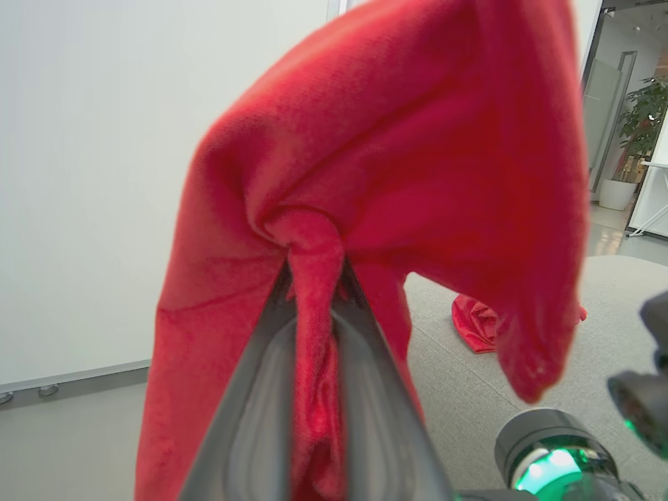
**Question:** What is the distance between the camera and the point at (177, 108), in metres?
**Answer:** 0.68 m

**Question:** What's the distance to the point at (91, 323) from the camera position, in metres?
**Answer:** 0.71 m

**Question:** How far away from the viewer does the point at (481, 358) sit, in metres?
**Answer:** 0.53 m

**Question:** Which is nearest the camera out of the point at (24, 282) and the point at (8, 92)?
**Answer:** the point at (8, 92)

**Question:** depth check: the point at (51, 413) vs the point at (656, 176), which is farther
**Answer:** the point at (656, 176)

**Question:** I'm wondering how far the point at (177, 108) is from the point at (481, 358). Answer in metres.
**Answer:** 0.72 m

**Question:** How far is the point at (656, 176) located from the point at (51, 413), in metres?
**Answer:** 4.42 m

